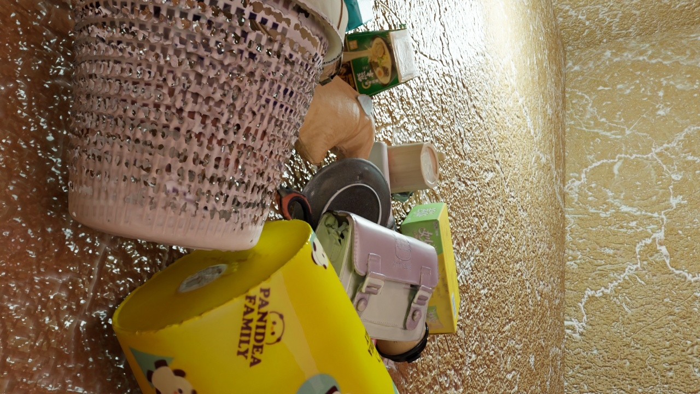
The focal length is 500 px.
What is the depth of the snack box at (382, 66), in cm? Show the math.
Opposite edges: (338, 74), (417, 74)
True size across the view ≈ 12.6 cm
Apparent size = 417 − 338 = 79 px
Distance from the camera = focal length × true size / apparent size = 500 × 12.6 / 79 = 79.7 cm
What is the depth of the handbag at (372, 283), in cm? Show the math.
Opposite edges: (375, 223), (375, 339)
True size across the view ≈ 15.3 cm
Apparent size = 339 − 223 = 116 px
Distance from the camera = focal length × true size / apparent size = 500 × 15.3 / 116 = 65.9 cm
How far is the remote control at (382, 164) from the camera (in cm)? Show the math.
Opposite edges: (378, 141), (384, 225)
True size across the view ≈ 13.7 cm
Apparent size = √((384 − 378)² + (225 − 141)²) = 84 px
Distance from the camera = focal length × true size / apparent size = 500 × 13.7 / 84 = 81.5 cm
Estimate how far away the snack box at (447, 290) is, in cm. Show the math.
Opposite edges: (421, 204), (441, 333)
True size across the view ≈ 24.5 cm
Apparent size = √((441 − 421)² + (333 − 204)²) = 131 px
Distance from the camera = focal length × true size / apparent size = 500 × 24.5 / 131 = 93.5 cm
